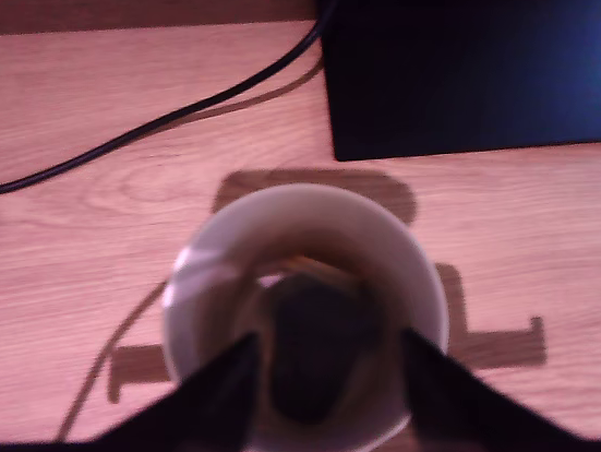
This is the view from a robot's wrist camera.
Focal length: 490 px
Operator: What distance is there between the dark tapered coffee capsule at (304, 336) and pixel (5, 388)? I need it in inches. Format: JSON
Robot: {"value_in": 5.1}
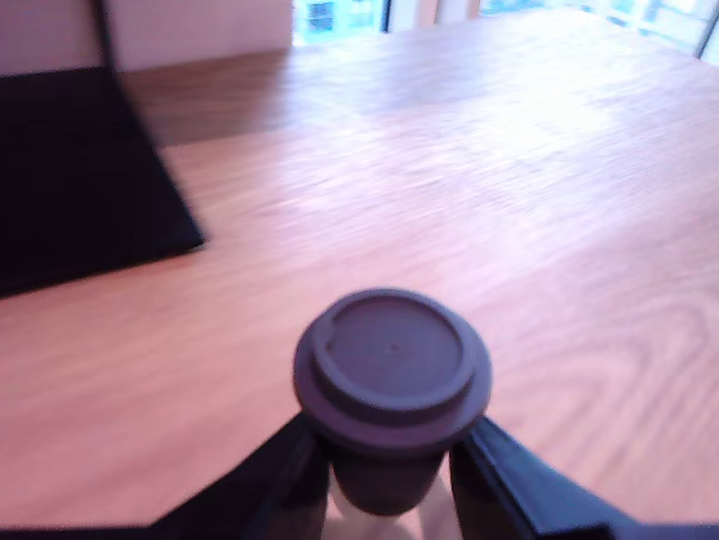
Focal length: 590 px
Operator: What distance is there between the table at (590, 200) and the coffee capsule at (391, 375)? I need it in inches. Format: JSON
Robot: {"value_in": 9.5}
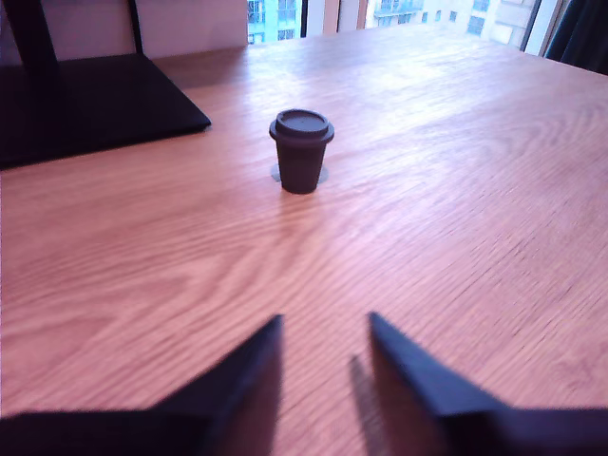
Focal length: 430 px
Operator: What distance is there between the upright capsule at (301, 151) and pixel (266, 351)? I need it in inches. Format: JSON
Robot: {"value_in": 5.8}
